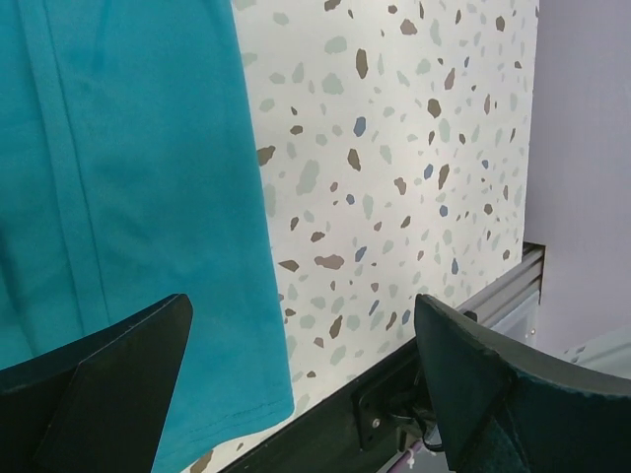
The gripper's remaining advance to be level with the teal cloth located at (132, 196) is 0.07 meters.
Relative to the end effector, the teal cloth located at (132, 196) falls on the left.
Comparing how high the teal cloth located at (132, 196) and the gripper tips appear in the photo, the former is higher.
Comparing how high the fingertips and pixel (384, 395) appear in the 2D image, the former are higher.
